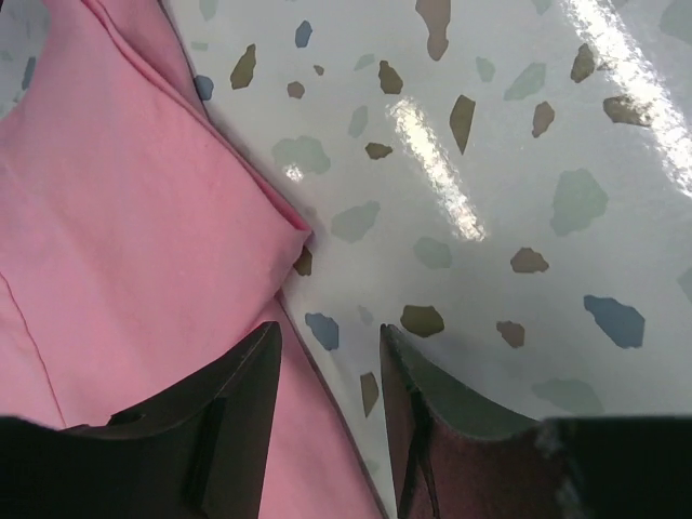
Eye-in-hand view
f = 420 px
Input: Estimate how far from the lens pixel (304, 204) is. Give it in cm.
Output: 17.0 centimeters
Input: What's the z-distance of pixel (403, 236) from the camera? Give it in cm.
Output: 15.3 centimeters
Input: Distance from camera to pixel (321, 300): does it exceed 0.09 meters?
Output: yes
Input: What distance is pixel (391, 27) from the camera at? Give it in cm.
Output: 14.7 centimeters
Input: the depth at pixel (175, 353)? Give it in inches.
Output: 8.0 inches
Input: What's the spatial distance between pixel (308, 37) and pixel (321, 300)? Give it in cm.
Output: 10.3 centimeters
